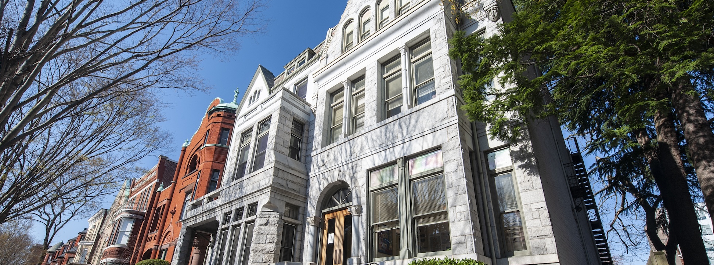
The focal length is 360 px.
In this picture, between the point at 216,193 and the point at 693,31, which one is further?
the point at 216,193

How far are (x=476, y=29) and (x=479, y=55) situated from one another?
96.0 inches

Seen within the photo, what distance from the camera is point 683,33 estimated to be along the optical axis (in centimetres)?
618

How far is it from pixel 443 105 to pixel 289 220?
19.0 feet

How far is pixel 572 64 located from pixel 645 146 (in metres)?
7.89

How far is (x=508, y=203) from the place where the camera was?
8.13 m

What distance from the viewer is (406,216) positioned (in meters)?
8.63

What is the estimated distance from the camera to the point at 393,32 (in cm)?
1202

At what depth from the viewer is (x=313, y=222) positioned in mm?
10781

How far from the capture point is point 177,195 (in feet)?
85.7

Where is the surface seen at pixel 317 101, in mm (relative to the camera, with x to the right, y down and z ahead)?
(-1572, -1240, 14355)

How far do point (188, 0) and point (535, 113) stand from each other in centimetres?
769

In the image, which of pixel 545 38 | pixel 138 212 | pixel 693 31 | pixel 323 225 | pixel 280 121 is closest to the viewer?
pixel 693 31

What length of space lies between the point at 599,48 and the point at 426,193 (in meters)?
4.58

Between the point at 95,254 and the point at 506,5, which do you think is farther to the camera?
the point at 95,254

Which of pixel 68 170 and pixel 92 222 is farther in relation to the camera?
pixel 92 222

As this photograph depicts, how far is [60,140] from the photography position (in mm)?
12591

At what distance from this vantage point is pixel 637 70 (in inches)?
251

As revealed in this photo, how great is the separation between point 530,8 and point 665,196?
734cm

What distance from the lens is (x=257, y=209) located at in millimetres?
11256

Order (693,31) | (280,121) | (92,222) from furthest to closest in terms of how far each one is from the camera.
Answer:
1. (92,222)
2. (280,121)
3. (693,31)

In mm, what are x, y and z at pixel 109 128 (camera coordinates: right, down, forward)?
(-9130, -156, 13473)

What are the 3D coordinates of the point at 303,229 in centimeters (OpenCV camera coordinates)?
(-165, 299, 1122)
